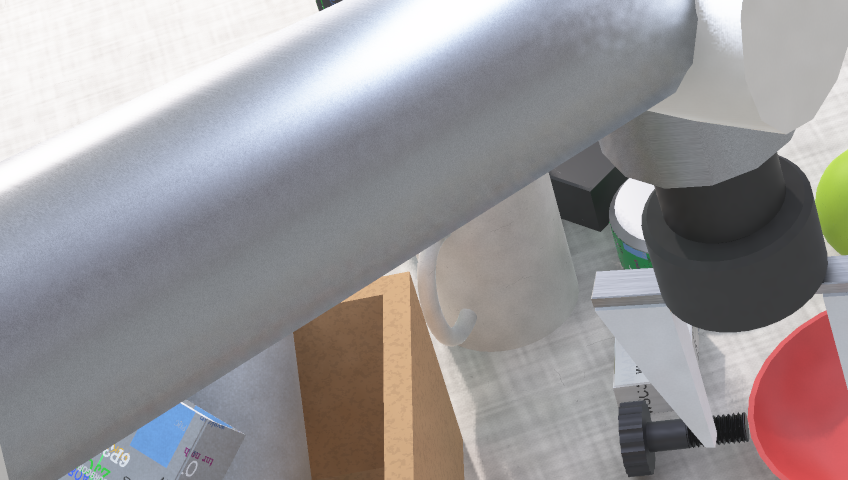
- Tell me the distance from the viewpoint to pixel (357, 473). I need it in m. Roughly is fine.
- 1.5m
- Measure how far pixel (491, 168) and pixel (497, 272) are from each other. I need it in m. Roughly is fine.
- 0.7m
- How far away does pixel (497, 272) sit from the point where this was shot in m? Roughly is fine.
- 1.5m
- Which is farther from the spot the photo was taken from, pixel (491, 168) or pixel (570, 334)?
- pixel (570, 334)
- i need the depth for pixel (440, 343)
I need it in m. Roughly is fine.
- 1.5m
